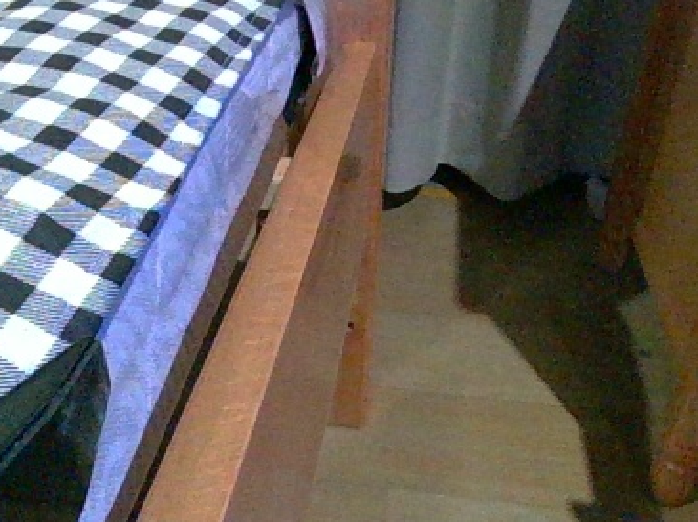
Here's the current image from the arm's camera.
The checked cover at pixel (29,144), left of the hand or right of it? Answer: The checked cover? left.
Estimate the distance from the camera to the checked cover. Answer: Looks like 19.6 cm.
